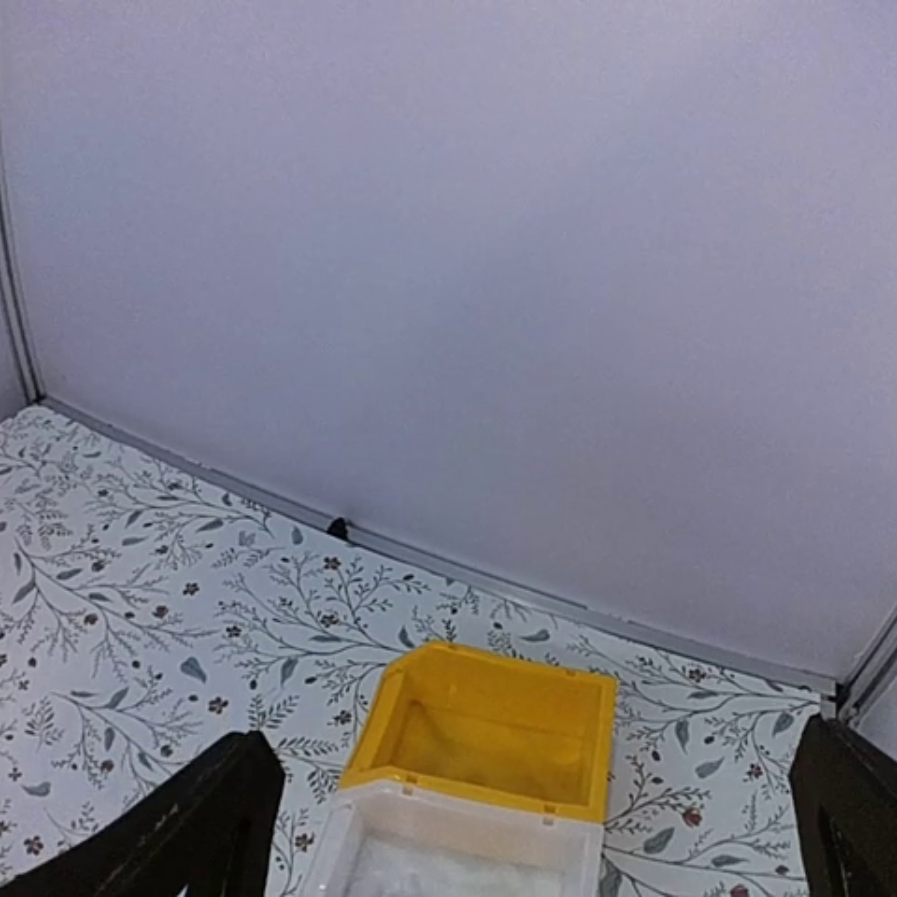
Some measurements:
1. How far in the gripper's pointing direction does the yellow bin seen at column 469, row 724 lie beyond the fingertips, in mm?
273
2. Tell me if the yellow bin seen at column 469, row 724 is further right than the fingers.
No
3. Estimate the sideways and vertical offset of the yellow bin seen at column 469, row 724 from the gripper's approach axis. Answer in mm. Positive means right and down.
[-43, 317]
